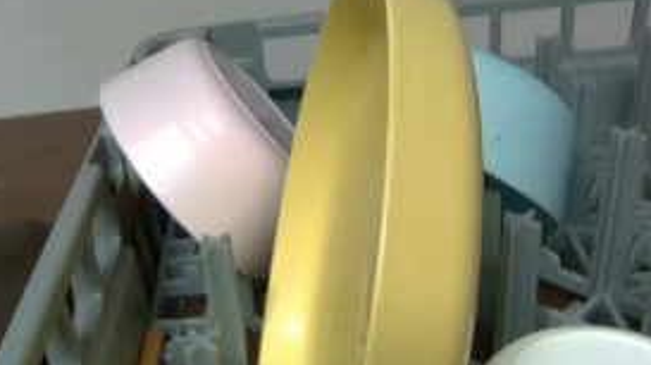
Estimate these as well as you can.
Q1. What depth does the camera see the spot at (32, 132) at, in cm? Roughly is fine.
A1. 58 centimetres

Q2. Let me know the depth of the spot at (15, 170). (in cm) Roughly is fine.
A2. 52 centimetres

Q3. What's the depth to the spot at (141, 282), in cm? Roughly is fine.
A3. 35 centimetres

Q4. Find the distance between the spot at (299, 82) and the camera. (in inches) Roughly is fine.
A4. 19 inches

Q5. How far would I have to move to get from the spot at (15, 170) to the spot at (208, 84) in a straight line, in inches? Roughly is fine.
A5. 11 inches

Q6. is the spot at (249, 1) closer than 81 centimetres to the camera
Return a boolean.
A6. True

